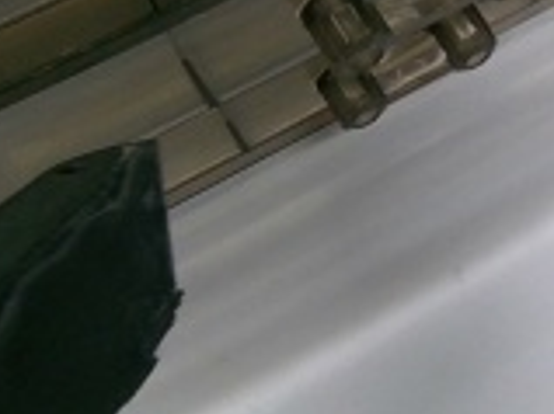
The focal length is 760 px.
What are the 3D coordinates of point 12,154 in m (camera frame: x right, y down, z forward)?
(-0.034, -0.007, 0.112)

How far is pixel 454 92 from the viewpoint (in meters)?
0.163

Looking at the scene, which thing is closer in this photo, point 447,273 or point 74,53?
point 74,53

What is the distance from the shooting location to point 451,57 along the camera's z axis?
0.480ft

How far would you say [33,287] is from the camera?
74 mm

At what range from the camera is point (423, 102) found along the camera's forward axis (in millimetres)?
164

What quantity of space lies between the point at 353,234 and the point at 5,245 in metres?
0.091

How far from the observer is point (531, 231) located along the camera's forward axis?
15.2 centimetres

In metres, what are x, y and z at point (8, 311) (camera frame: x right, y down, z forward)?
(-0.022, 0.009, 0.071)

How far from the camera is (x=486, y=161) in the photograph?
158 millimetres

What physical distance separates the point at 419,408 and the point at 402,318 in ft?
0.059

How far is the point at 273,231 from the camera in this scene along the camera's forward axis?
16.3cm

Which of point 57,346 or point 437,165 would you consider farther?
point 437,165

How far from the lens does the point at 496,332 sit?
0.149 metres

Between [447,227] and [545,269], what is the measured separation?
2.2 cm

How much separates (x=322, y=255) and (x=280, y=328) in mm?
17

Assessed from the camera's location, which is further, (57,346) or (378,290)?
(378,290)
